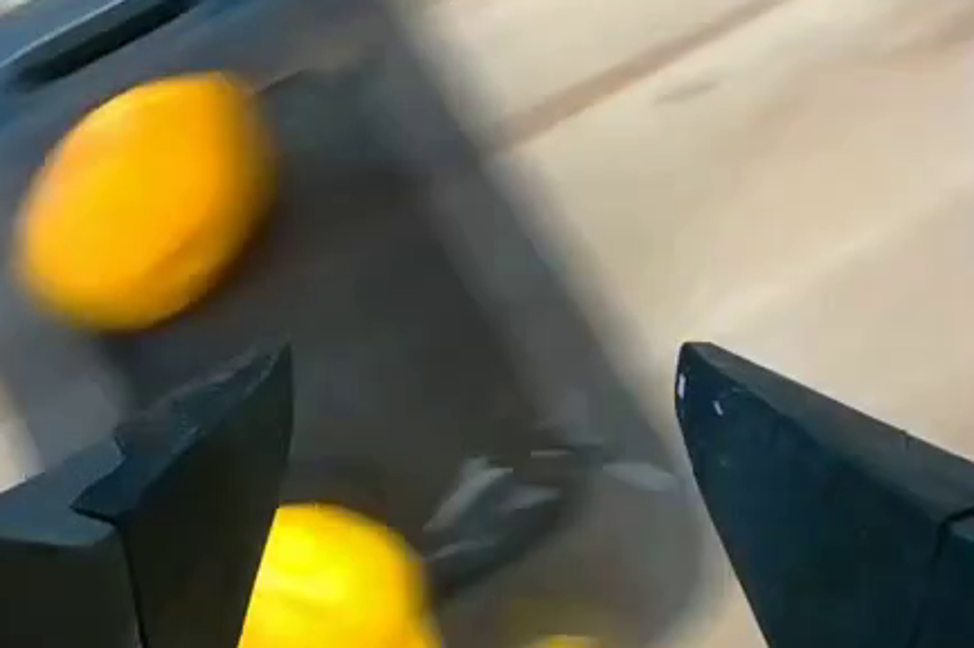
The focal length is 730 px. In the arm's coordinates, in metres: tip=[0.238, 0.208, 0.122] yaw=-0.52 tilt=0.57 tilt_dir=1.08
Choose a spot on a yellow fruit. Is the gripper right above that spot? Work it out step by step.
Yellow fruit: pixel (345, 574)
Spot straight below the gripper: (468, 401)
Error right in the picture ≈ -0.033 m
Error up in the picture ≈ -0.044 m
Picture right, in the arm's axes = (cos(yaw), sin(yaw)) = (cos(-0.52), sin(-0.52)) = (0.868, -0.497)
Picture up, in the arm's axes = (-sin(yaw), cos(yaw)) = (0.497, 0.868)
Move = error right × picture right + error up × picture up = -0.033 × (0.868, -0.497) + (-0.044) × (0.497, 0.868) = (-0.051, -0.022) m
New position = tip + move = (0.238, 0.208) + (-0.051, -0.022) = (0.187, 0.186) m
Length of the move = √((-0.051)² + (-0.022)²) = 0.056 m
Lined up (within 0.02 m)? 0.056 ≥ 0.02, so no
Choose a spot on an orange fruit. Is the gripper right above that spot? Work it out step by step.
Orange fruit: pixel (142, 199)
Spot straight below the gripper: (468, 401)
Error right in the picture ≈ -0.088 m
Error up in the picture ≈ 0.052 m
Picture right, in the arm's axes = (cos(yaw), sin(yaw)) = (cos(-0.52), sin(-0.52)) = (0.868, -0.497)
Picture up, in the arm's axes = (-sin(yaw), cos(yaw)) = (0.497, 0.868)
Move = error right × picture right + error up × picture up = -0.088 × (0.868, -0.497) + 0.052 × (0.497, 0.868) = (-0.051, 0.089) m
New position = tip + move = (0.238, 0.208) + (-0.051, 0.089) = (0.187, 0.297) m
Length of the move = √((-0.051)² + 0.089²) = 0.103 m
Lined up (within 0.02 m)? 0.103 ≥ 0.02, so no
